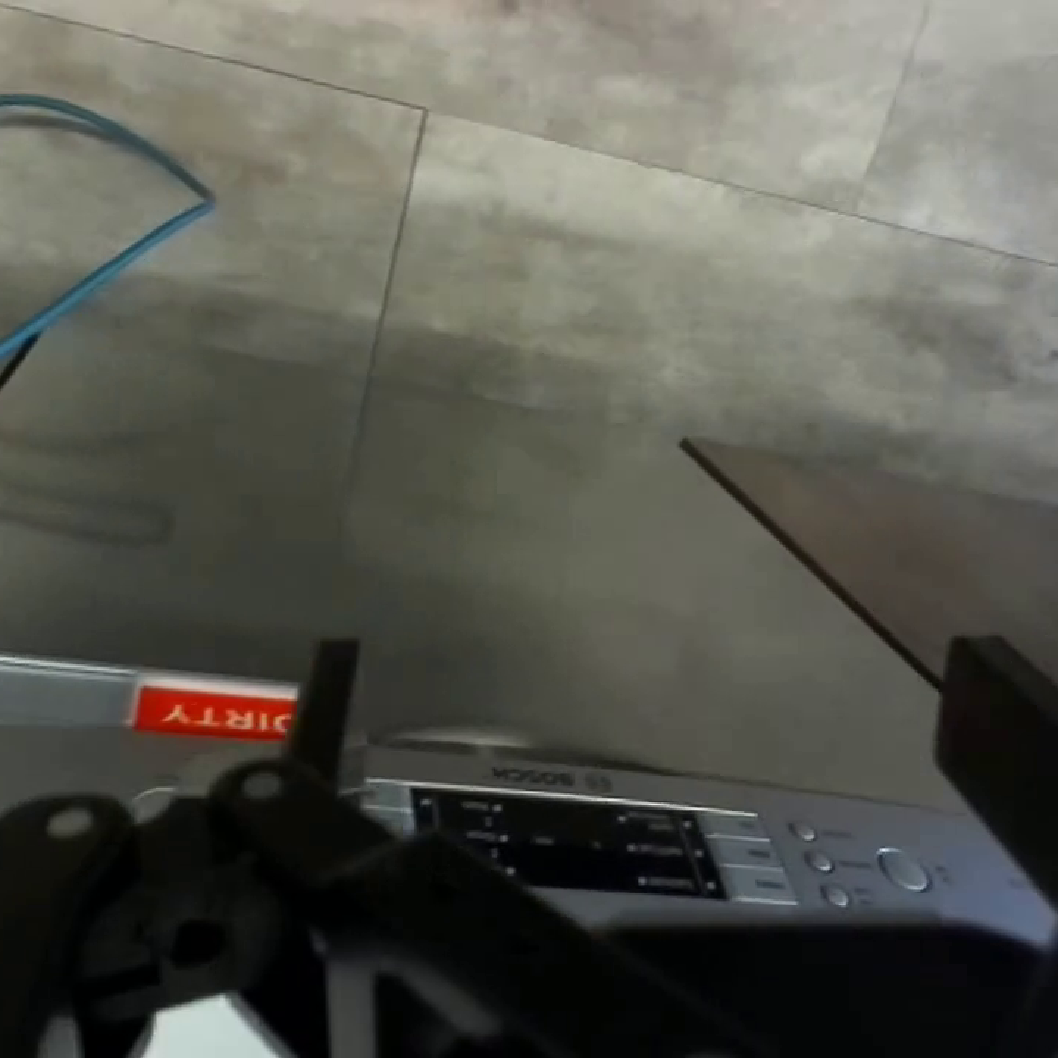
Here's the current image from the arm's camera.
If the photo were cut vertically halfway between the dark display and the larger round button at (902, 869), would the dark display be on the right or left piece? left
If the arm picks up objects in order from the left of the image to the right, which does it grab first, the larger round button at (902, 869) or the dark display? the dark display
